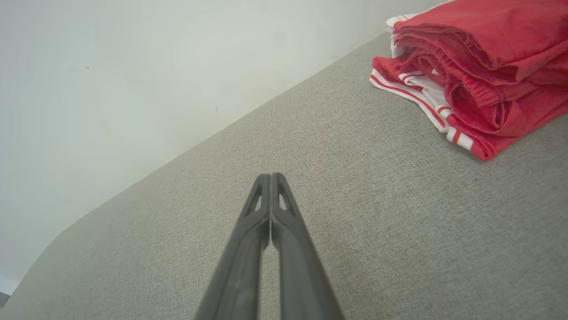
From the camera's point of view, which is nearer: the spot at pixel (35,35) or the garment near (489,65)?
the garment near (489,65)
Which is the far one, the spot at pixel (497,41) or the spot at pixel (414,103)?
the spot at pixel (414,103)
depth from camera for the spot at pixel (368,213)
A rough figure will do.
180 millimeters
